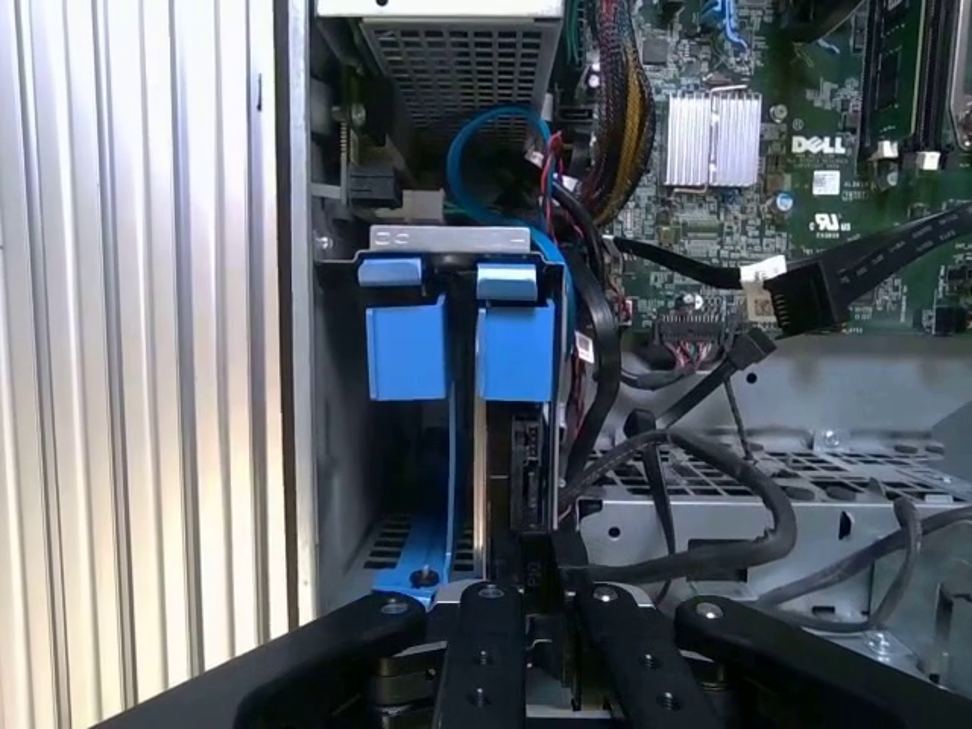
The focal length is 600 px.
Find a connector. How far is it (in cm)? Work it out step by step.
Pixel: (808, 304)
Opposite edges: (775, 311), (839, 287)
Size in pixels = √((839 − 775)² + (311 − 287)²) = 68 px
Actual size ≈ 1.4 cm
Distance from the camera = focal length × actual size / size in pixels = 600 × 1.4 / 68 = 12.4 cm
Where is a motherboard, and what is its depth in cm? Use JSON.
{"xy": [839, 173], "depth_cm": 29.0}
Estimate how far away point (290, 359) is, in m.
0.155
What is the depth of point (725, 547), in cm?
22.7
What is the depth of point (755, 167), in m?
0.283
